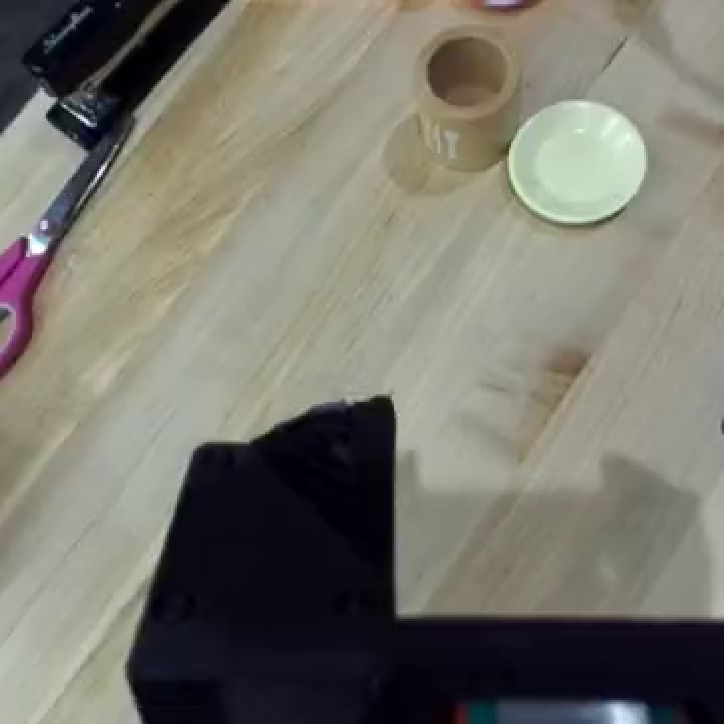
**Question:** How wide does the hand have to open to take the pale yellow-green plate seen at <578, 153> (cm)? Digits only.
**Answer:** 7.9

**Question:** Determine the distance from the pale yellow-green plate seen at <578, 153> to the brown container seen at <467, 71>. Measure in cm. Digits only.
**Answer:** 8.1

